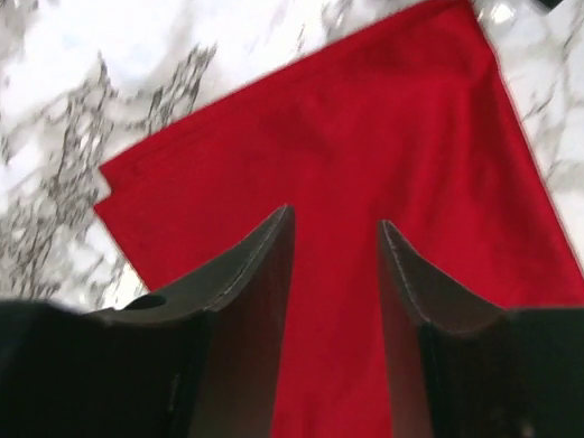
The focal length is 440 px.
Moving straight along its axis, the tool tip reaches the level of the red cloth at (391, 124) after 10.7 cm.
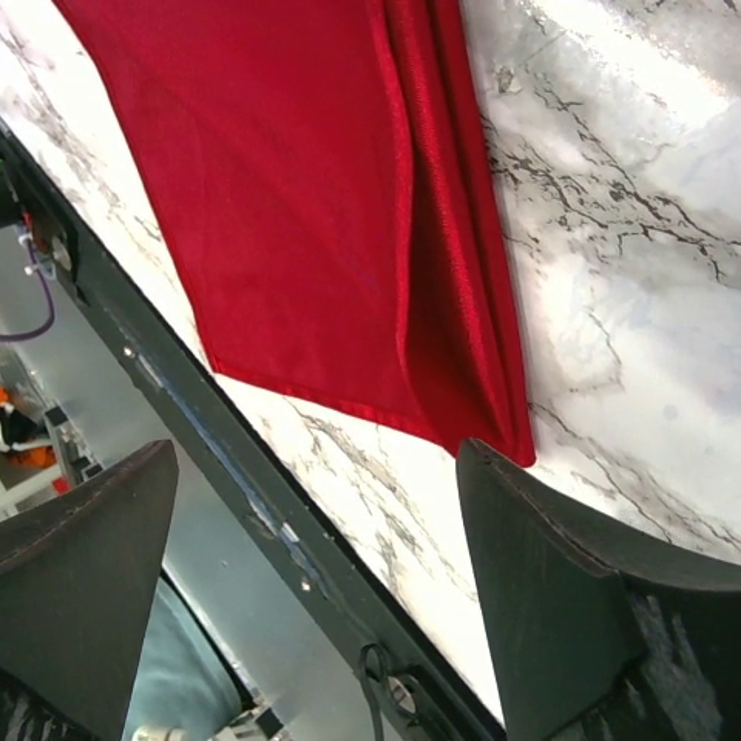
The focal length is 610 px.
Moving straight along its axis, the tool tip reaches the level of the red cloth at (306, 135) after 12.4 cm.
